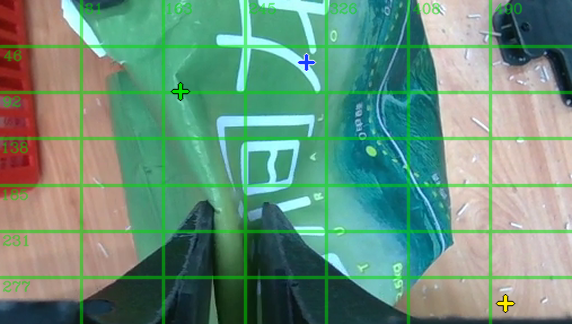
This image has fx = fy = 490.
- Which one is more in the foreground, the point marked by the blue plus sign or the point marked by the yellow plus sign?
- the point marked by the blue plus sign
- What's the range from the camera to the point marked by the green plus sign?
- about 12.8 centimetres
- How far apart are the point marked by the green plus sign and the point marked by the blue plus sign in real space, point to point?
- about 4.4 centimetres
